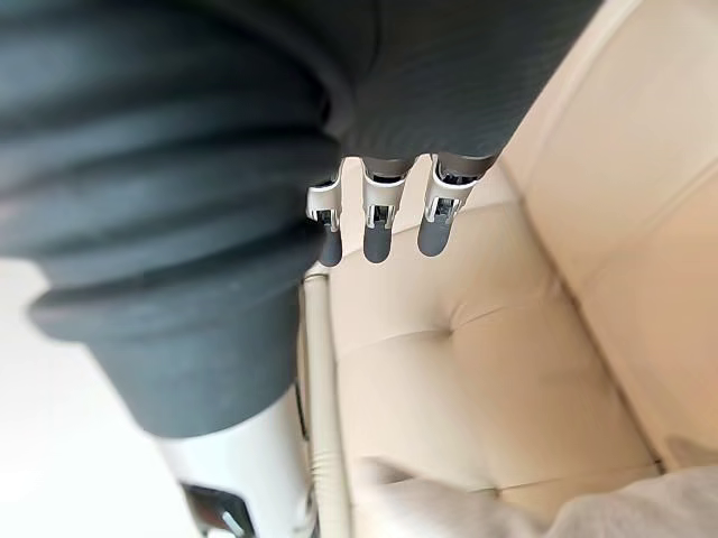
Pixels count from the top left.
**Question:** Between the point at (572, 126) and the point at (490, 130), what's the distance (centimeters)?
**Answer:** 42.9

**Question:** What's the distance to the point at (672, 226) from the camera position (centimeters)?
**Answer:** 29.9

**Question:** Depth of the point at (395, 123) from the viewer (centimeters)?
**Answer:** 6.9

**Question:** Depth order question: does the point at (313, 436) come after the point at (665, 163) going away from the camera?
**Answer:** Yes

